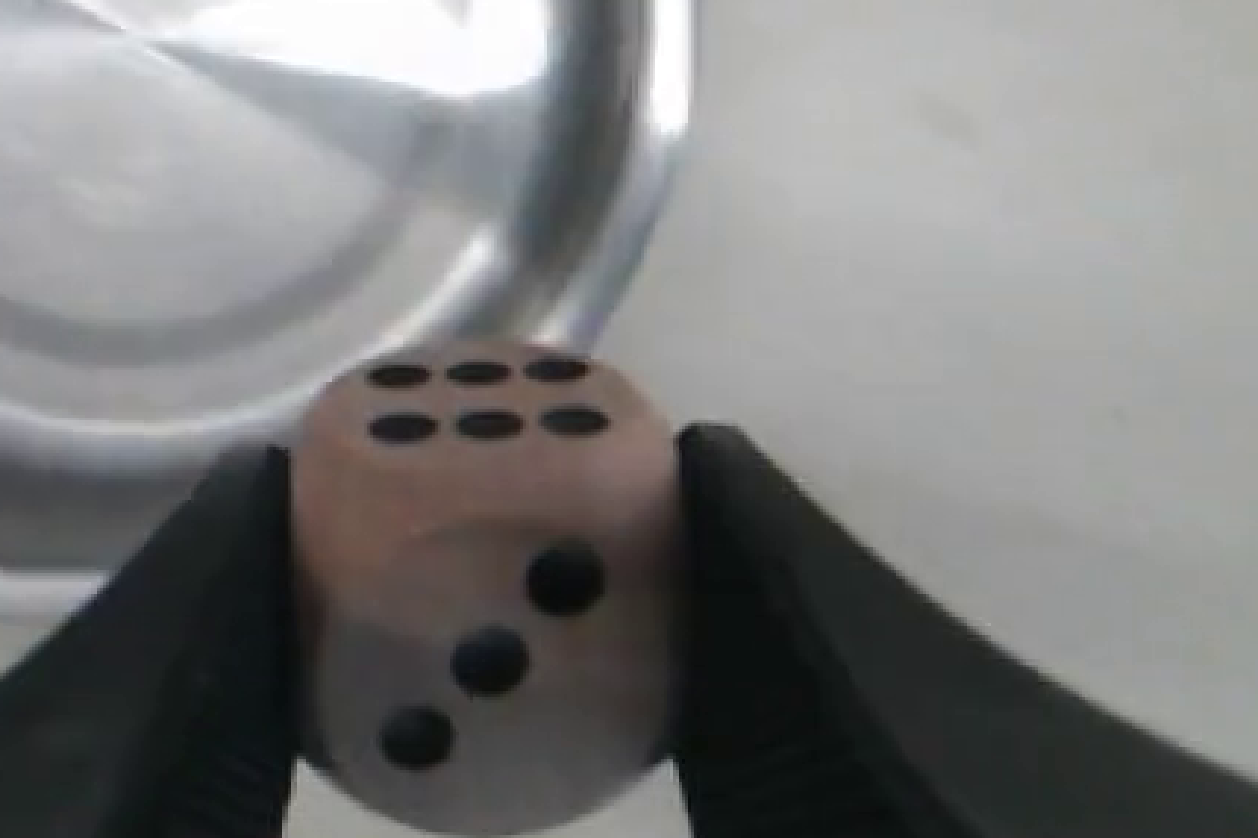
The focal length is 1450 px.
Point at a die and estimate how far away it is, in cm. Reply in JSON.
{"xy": [480, 486], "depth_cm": 9.9}
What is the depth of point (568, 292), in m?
0.22
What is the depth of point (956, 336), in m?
0.26
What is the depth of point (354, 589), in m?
0.10
